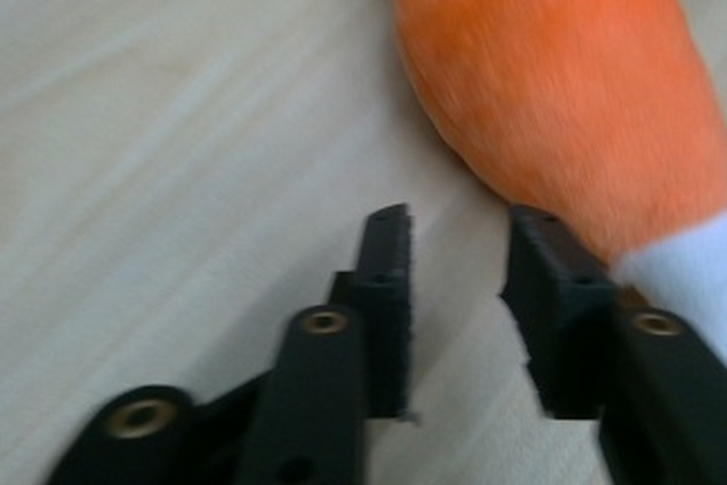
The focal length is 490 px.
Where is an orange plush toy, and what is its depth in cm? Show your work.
Position in the image: (557, 72)
Endpoints: (504, 194), (712, 90)
Span in pixels = √((712 - 504)² + (194 - 90)²) = 233 px
Actual span ≈ 5.7 cm
Depth = focal length × actual span / span in pixels = 490 × 5.7 / 233 = 12.0 cm
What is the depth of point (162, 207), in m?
0.135
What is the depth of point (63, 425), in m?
0.113
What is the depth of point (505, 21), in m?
0.118
